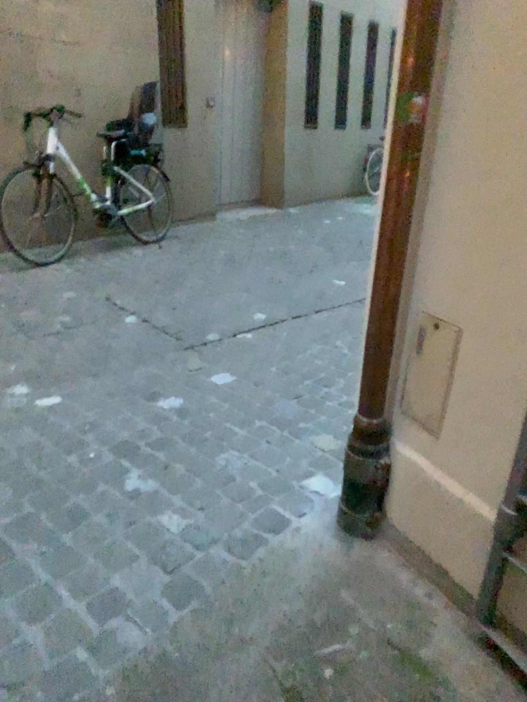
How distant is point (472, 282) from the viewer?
1.29 meters

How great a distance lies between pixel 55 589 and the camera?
1427 mm

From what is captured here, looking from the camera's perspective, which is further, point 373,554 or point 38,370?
point 38,370

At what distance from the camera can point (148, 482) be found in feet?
6.06

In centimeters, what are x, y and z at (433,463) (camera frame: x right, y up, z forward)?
(44, -31, 148)

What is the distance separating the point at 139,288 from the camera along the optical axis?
3787mm

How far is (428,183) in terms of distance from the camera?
53.3 inches

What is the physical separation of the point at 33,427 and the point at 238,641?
1204 millimetres

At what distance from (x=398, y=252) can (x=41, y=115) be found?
3.88m

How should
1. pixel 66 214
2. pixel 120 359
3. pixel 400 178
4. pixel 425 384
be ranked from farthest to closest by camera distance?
pixel 66 214 → pixel 120 359 → pixel 425 384 → pixel 400 178

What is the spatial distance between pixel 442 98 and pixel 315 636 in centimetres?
127

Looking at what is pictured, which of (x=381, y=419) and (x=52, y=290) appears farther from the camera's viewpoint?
(x=52, y=290)

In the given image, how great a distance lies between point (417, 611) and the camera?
1.42 meters

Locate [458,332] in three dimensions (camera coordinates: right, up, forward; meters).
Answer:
(0.46, 0.03, 1.35)

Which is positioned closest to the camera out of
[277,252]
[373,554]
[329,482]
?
[373,554]

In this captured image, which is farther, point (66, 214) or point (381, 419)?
point (66, 214)

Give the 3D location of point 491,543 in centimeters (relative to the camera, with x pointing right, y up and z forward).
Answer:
(52, -45, 130)

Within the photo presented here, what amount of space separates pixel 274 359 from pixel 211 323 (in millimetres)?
596

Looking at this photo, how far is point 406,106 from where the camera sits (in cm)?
125

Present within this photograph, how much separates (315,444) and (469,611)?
2.72ft

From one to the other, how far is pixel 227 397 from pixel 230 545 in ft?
3.04

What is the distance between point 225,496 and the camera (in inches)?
70.8

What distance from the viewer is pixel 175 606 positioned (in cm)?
140
